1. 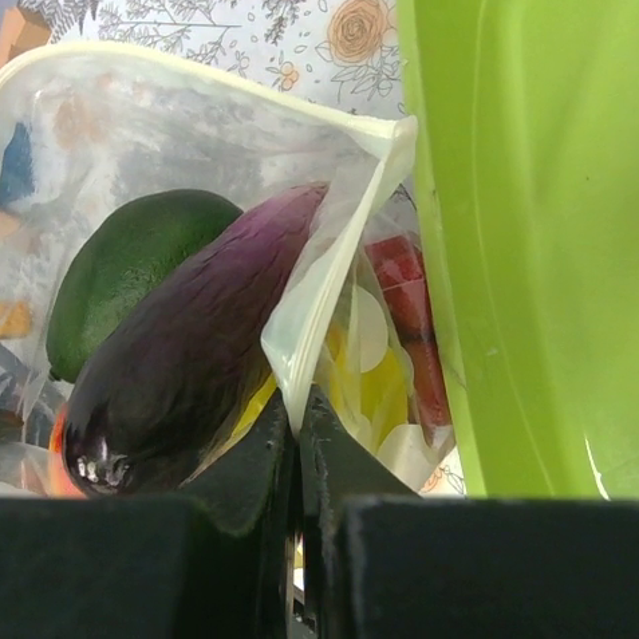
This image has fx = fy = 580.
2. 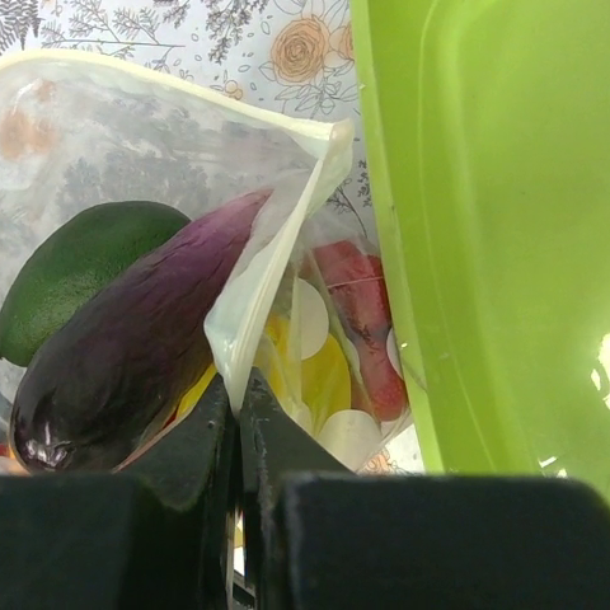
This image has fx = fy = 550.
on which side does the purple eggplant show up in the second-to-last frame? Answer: left
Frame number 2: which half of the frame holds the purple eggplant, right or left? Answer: left
